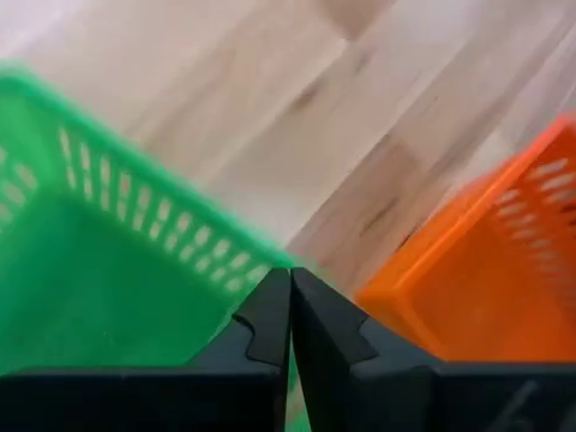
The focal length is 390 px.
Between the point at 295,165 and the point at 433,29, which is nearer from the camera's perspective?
the point at 295,165

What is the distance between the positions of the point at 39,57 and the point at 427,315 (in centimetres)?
21.2

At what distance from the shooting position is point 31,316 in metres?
0.139

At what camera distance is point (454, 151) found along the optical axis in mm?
219

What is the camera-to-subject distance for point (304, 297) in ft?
0.276

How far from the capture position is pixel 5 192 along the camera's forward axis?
0.454ft

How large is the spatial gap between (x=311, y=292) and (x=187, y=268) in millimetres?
88

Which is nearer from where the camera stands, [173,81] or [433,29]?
[173,81]

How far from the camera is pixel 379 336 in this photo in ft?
0.222

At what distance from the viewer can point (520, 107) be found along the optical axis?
0.241m

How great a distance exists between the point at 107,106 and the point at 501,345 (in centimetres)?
22.3

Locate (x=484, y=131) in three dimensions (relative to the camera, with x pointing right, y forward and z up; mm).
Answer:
(111, 229, 48)

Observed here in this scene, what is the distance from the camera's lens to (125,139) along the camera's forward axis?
16.1 cm

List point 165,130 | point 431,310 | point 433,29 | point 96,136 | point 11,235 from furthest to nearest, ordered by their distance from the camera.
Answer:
point 433,29 > point 431,310 > point 165,130 > point 11,235 > point 96,136

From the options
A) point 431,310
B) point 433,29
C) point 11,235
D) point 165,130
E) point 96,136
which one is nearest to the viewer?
point 96,136

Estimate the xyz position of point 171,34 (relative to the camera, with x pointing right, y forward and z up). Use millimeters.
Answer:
(-54, 176, 84)

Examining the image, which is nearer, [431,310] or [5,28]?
[5,28]

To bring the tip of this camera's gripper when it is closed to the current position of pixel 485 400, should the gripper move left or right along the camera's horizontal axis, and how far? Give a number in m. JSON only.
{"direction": "right", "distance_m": 0.017}

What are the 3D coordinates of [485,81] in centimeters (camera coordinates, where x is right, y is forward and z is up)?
(11.5, 23.6, 7.9)

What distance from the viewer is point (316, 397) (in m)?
0.078

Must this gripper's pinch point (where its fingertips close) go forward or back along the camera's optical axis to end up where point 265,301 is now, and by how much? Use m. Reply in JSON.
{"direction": "back", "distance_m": 0.030}

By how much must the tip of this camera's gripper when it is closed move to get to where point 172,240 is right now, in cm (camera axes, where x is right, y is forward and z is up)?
(-4.7, 4.0, 1.0)

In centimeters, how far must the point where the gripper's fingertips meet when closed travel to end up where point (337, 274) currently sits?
7.8

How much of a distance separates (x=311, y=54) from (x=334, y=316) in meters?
0.160

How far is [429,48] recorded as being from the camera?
226mm

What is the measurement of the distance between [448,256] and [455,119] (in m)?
0.078

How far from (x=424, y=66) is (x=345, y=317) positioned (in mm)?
191
